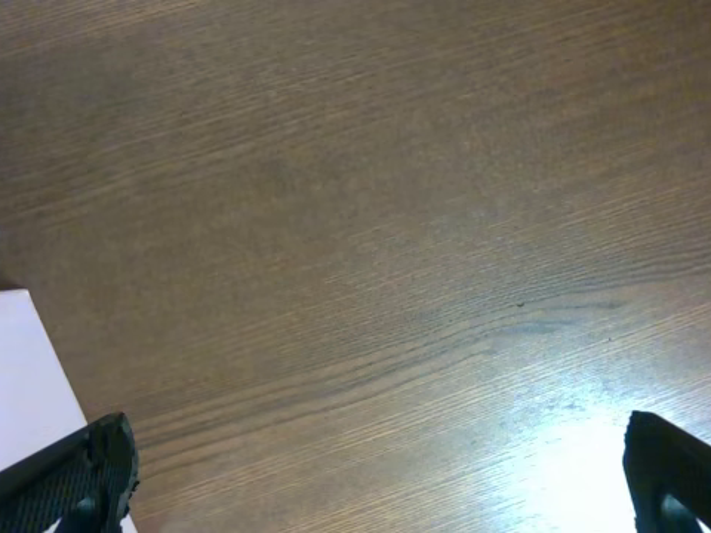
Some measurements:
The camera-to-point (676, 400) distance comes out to 33.1 centimeters.
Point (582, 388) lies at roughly 32.6 centimeters from the camera.
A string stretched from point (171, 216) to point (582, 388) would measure 29.6 centimeters.
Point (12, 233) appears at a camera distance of 29.7 centimeters.
